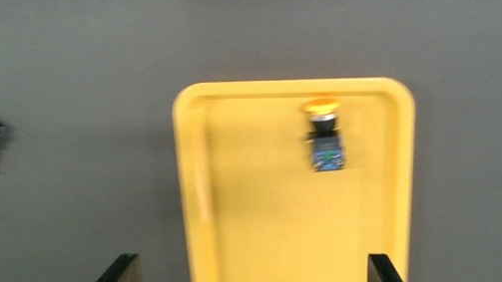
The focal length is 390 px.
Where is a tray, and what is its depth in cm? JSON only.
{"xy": [250, 240], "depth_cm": 50.5}
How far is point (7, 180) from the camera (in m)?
0.532
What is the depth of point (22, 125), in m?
0.507
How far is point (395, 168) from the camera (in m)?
0.438
